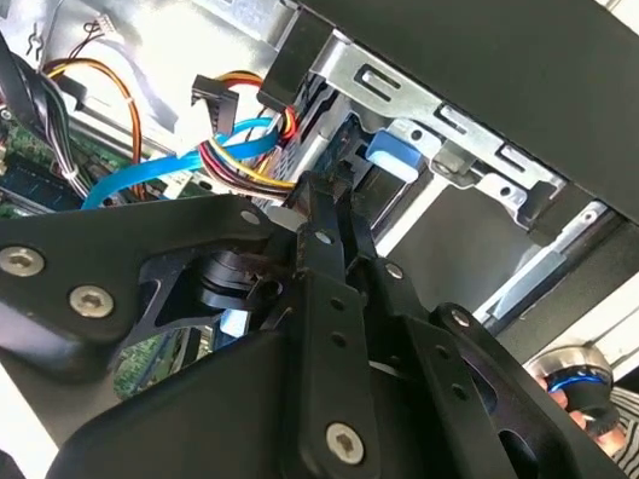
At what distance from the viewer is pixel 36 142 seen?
291mm

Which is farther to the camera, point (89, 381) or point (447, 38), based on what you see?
point (447, 38)

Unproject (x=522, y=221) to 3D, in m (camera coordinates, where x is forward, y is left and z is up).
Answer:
(0.159, -0.066, 0.006)

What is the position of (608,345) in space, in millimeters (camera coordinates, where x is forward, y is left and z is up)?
(425, -249, -92)

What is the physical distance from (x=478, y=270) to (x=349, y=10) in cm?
13.0

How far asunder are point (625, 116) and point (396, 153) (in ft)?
0.195

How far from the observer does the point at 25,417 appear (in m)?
0.061

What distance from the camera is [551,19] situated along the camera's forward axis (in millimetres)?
114

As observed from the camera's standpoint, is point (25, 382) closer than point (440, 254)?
Yes

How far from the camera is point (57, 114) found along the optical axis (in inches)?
8.46

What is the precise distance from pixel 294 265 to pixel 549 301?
9.7 centimetres

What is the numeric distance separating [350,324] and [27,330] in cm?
5.2

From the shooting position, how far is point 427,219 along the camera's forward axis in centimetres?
27.7

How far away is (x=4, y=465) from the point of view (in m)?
0.333

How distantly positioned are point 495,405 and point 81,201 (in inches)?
10.95

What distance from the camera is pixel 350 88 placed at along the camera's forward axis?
12.6 cm

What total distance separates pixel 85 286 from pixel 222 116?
0.323ft

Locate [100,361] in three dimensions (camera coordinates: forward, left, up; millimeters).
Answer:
(67, 31, -17)

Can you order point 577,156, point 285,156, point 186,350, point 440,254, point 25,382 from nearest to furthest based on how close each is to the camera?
point 25,382 → point 577,156 → point 285,156 → point 440,254 → point 186,350

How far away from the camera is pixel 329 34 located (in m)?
0.119

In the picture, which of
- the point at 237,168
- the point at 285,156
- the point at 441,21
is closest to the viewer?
the point at 441,21

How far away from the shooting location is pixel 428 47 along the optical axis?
11.6cm

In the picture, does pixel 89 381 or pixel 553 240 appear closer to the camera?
pixel 89 381
